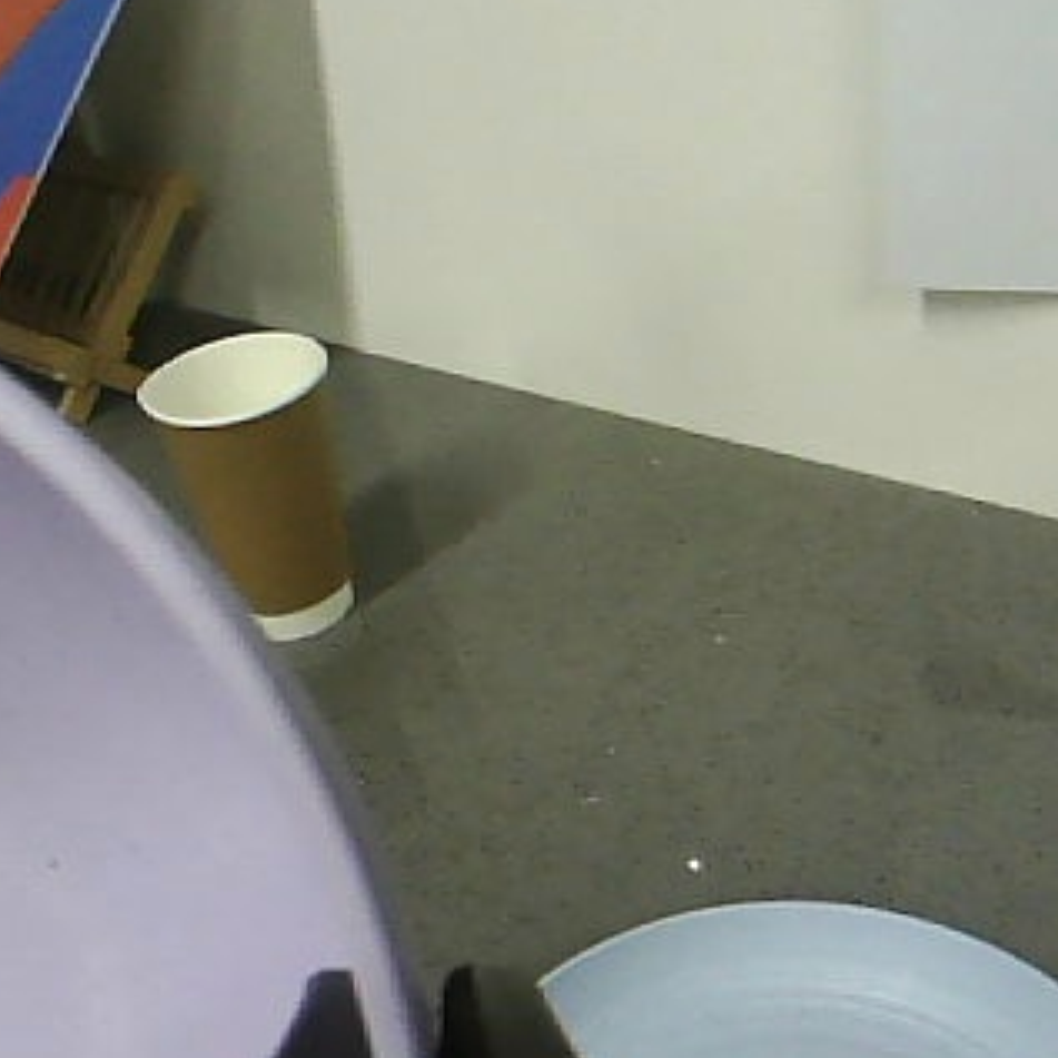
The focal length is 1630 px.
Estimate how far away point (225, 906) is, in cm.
14.0
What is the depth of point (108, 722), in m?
0.140
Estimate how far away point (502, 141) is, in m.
0.882
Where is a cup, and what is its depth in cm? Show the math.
Position in the image: (238, 405)
Opposite edges: (216, 342), (342, 615)
Span in pixels = √((342 − 216)² + (615 − 342)²) = 301 px
Real span ≈ 14.5 cm
Distance from the camera = focal length × real span ÷ span in pixels = 1630 × 14.5 ÷ 301 = 78.5 cm
